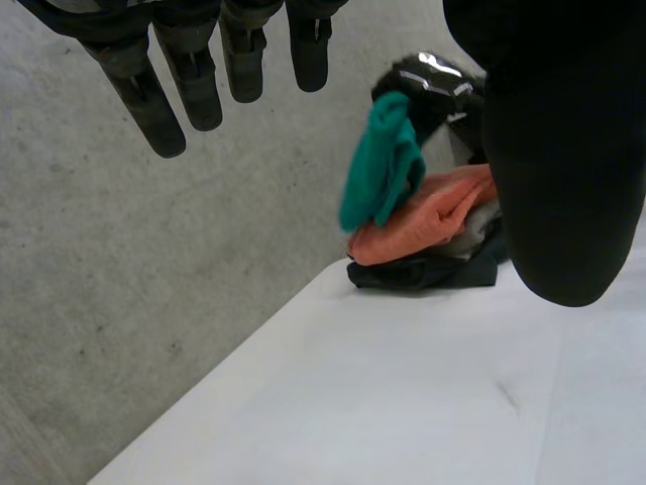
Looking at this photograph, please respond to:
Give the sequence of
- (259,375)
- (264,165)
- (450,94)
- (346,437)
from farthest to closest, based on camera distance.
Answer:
(264,165)
(259,375)
(450,94)
(346,437)

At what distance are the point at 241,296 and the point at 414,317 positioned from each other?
1.205 feet

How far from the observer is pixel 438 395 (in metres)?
0.382

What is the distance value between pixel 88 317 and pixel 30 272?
0.097 meters

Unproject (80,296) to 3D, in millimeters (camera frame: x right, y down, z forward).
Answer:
(-354, 73, 570)

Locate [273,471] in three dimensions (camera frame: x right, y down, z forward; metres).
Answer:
(-0.050, 0.222, 0.388)

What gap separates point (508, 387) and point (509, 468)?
0.270 ft

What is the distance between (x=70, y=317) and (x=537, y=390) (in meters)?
0.585

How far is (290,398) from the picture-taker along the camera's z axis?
0.492m

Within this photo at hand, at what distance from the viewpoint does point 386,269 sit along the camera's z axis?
0.628 m

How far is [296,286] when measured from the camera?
2.889 ft

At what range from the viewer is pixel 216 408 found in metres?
0.556

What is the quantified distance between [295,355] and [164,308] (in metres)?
0.238

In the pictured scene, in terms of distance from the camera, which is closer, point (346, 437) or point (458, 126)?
point (346, 437)

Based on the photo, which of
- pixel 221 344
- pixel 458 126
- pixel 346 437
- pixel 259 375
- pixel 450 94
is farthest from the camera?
pixel 458 126

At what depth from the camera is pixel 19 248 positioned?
52.8 cm

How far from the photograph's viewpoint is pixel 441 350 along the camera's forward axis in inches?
17.49

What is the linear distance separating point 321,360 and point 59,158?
0.484 metres

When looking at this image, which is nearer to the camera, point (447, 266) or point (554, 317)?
point (554, 317)

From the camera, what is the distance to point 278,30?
985 millimetres

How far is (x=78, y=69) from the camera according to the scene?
24.50 inches

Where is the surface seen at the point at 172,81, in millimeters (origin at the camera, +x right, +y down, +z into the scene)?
(-283, -307, 735)

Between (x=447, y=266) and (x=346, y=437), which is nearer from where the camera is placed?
(x=346, y=437)
